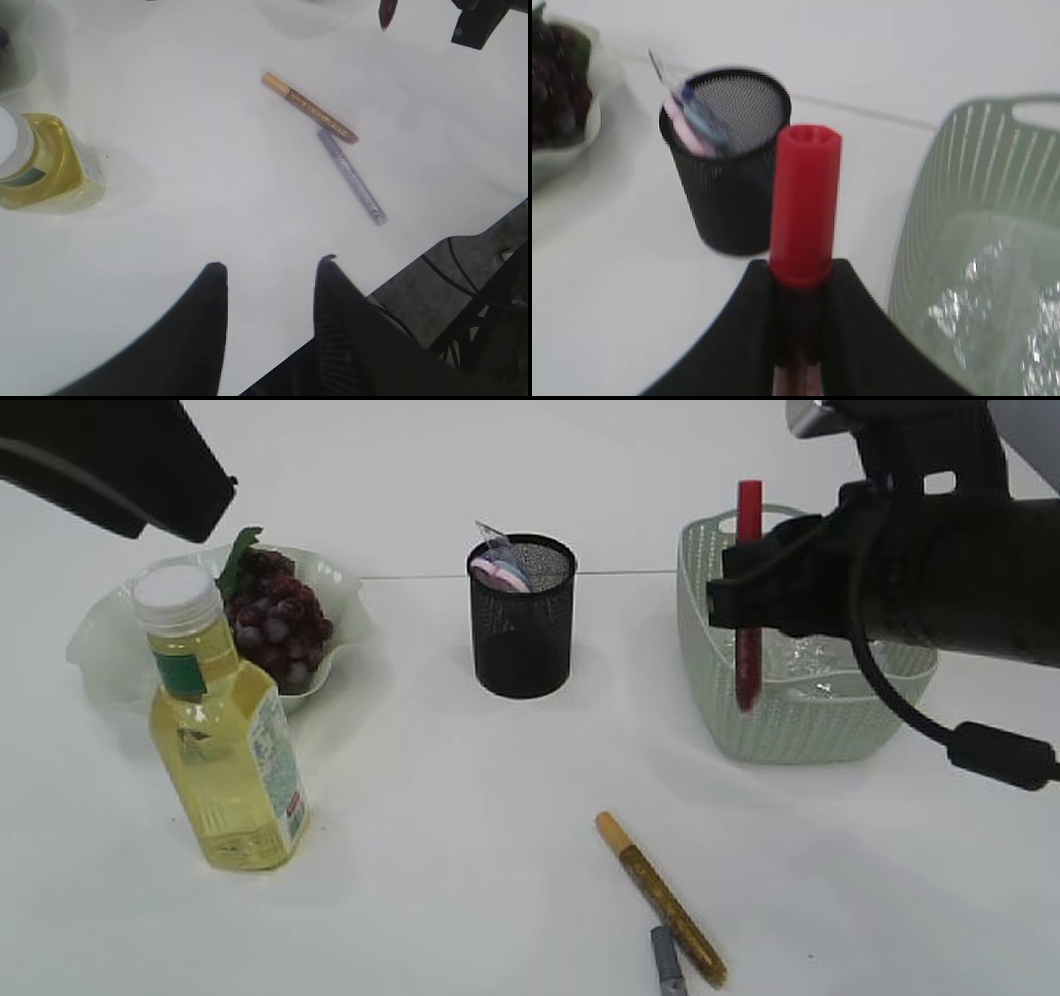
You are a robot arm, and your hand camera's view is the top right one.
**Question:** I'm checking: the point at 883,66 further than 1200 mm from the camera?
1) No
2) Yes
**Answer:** 1

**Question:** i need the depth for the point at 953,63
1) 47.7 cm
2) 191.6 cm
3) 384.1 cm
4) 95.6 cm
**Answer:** 1

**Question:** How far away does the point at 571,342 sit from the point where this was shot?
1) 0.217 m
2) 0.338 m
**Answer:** 2

